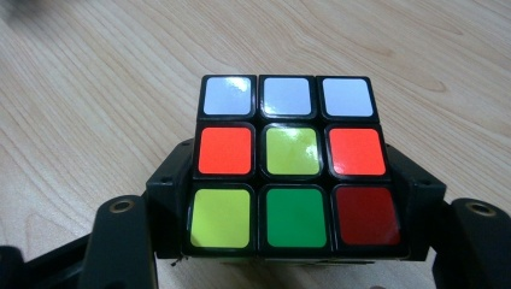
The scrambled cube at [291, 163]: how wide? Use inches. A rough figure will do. 2 in
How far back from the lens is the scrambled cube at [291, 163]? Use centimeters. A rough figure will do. 7 cm
